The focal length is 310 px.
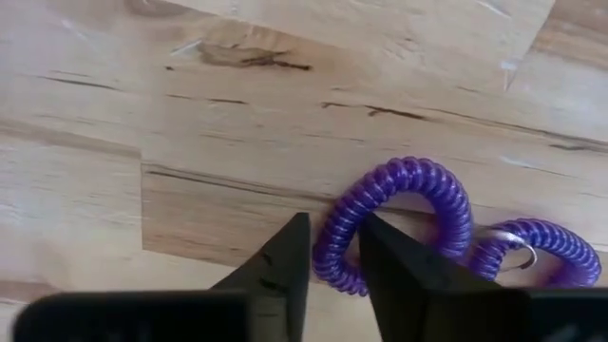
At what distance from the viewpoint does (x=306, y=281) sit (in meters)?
0.087

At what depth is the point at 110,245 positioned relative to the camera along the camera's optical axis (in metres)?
0.118

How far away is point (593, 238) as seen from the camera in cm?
10.8

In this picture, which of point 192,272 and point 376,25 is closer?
point 376,25

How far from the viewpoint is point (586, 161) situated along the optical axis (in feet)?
0.310

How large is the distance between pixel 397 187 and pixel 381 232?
0.053 ft

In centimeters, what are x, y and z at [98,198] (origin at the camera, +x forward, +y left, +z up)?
(10.7, 7.4, -0.9)

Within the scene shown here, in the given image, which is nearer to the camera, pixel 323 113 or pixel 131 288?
pixel 323 113

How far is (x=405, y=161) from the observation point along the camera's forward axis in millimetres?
95

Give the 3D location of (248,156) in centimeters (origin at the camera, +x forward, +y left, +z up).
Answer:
(9.8, 1.9, 0.5)

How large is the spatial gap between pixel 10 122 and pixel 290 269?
99 millimetres

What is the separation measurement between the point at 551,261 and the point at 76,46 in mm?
171

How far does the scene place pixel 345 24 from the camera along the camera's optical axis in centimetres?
7.9

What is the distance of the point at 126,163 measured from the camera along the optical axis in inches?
3.95

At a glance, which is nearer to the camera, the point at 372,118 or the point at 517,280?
the point at 372,118

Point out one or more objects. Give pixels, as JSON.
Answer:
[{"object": "purple spring keychain", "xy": [394, 223]}]

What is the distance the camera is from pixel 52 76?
0.287 feet
